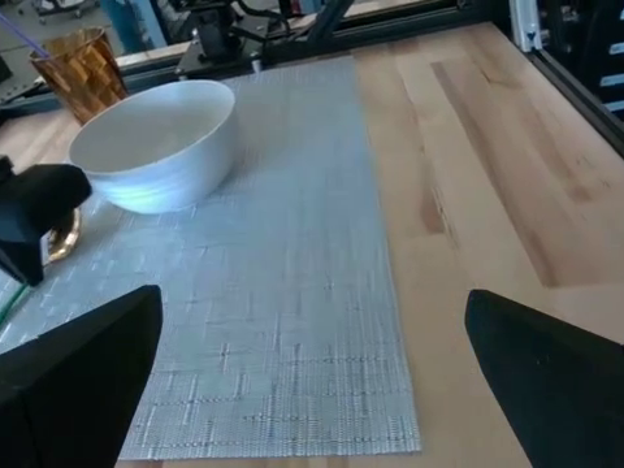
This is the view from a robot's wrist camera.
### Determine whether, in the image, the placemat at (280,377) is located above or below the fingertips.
Below.

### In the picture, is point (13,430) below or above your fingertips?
Below.

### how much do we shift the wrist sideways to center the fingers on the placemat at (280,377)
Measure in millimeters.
14 millimeters left.

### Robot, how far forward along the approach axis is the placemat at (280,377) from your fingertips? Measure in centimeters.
Approx. 11.2 centimeters.

